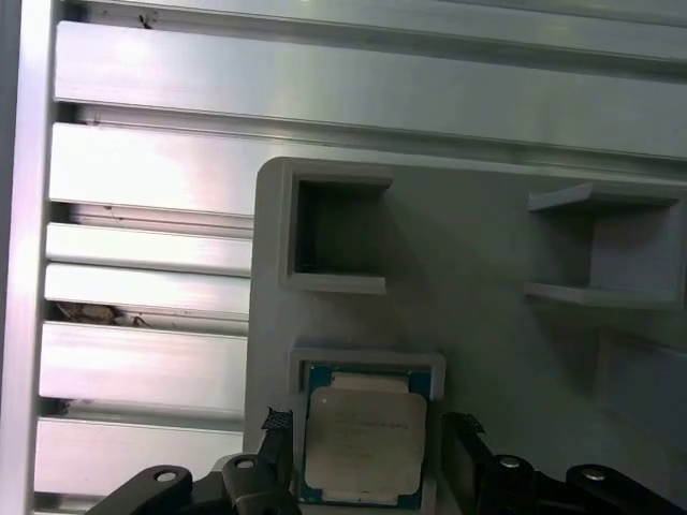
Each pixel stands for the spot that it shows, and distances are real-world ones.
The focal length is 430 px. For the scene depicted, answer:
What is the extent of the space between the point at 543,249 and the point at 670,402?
65mm

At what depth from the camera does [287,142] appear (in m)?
0.171

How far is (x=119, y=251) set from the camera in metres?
0.171

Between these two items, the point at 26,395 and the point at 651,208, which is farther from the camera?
the point at 26,395

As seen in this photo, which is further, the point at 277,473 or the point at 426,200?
the point at 426,200

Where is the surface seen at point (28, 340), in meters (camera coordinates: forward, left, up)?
(0.170, 0.127, -0.031)

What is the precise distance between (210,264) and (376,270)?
0.218ft

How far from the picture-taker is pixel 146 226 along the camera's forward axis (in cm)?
17.2

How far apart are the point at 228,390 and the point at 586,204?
0.491ft

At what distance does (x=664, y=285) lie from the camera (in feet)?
0.435

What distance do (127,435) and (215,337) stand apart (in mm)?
55

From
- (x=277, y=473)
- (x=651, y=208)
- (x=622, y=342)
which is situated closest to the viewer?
(x=277, y=473)

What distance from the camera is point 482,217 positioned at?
0.547ft

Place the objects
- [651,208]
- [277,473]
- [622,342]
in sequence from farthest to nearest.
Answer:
[622,342]
[651,208]
[277,473]

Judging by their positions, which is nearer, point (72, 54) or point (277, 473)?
point (277, 473)

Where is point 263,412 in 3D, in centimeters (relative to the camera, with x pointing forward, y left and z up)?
(16.6, 3.1, -5.8)

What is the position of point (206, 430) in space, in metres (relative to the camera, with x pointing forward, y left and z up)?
(0.174, 0.055, -0.069)

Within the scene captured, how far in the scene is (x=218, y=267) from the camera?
172mm

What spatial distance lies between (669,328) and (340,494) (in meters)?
0.148

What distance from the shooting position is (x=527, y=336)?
17.0 centimetres

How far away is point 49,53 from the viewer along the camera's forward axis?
16.5cm

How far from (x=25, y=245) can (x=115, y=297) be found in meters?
0.041

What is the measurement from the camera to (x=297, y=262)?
5.31 inches
